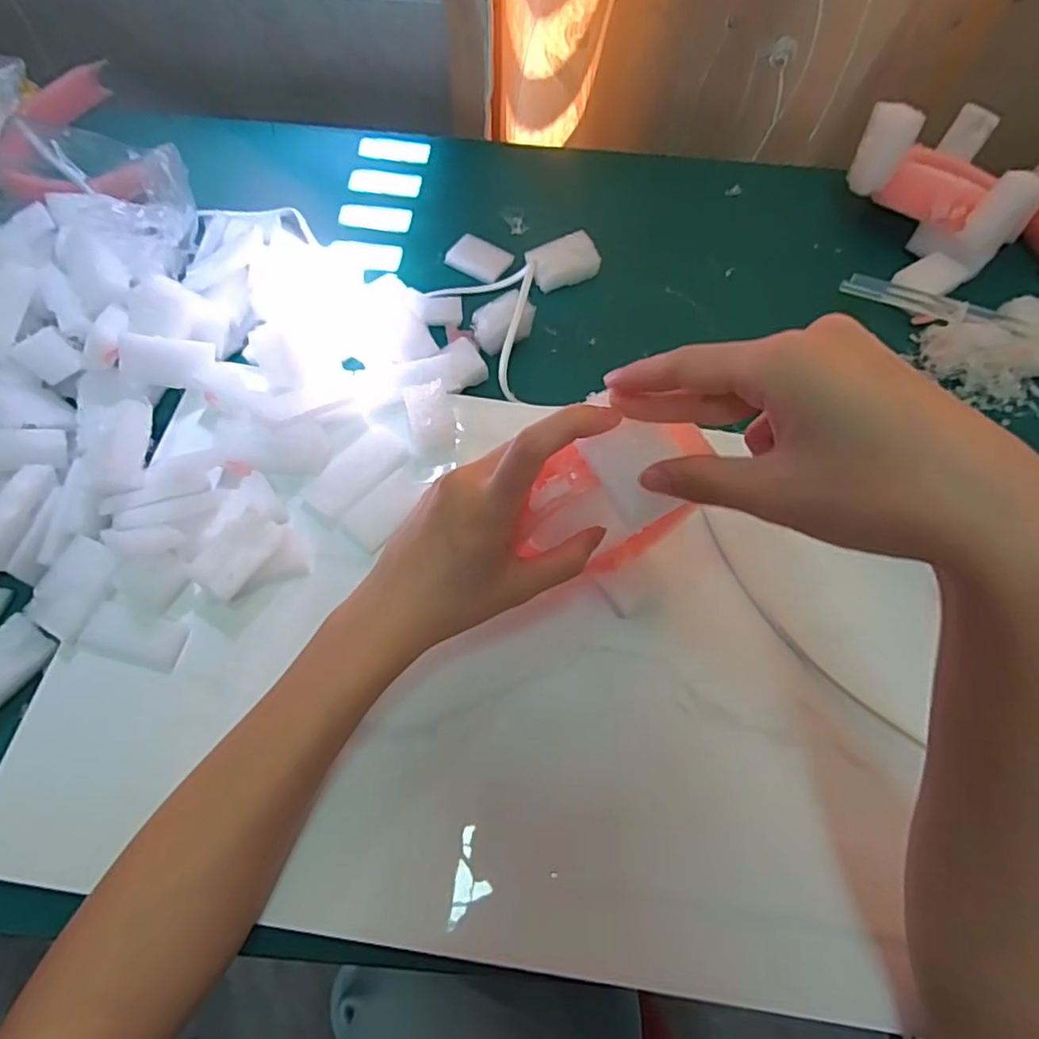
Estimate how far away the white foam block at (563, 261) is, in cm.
47.1
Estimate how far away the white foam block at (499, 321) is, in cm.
43.0
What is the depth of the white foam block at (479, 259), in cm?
47.6
